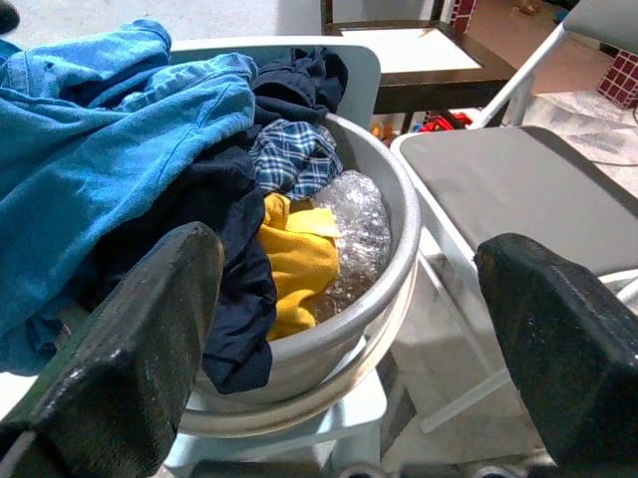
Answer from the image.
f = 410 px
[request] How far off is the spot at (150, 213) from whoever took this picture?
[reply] It's roughly 239 millimetres from the lens.
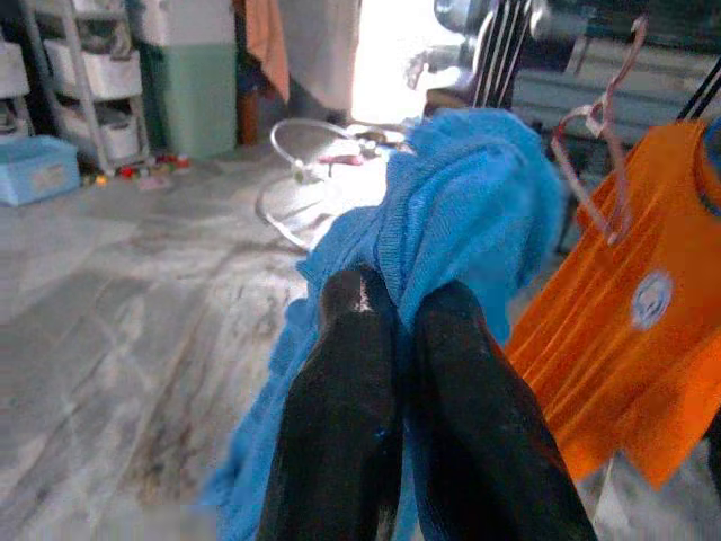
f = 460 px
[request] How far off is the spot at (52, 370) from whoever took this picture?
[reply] It's roughly 984 millimetres from the lens.
